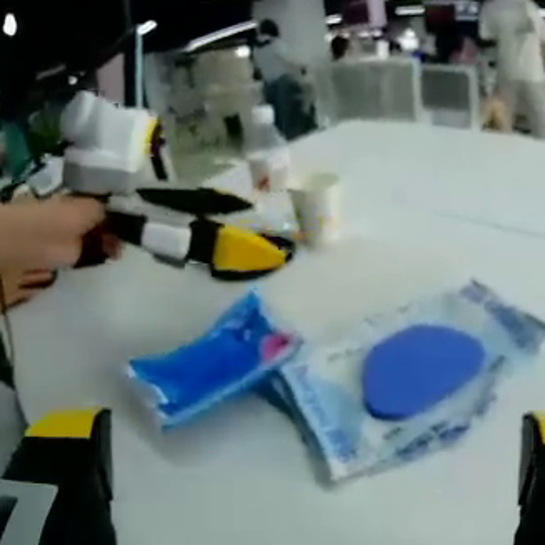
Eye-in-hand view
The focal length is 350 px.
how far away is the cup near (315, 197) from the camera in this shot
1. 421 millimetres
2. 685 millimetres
1
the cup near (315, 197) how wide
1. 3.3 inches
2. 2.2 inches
2
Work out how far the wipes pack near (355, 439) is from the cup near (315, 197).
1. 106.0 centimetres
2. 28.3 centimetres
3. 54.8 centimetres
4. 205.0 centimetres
2
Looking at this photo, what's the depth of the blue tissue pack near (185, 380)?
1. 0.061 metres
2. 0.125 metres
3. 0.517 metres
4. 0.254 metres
4
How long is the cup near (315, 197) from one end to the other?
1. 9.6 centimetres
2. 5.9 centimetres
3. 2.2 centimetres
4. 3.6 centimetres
1
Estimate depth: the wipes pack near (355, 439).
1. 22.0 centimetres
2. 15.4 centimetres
1
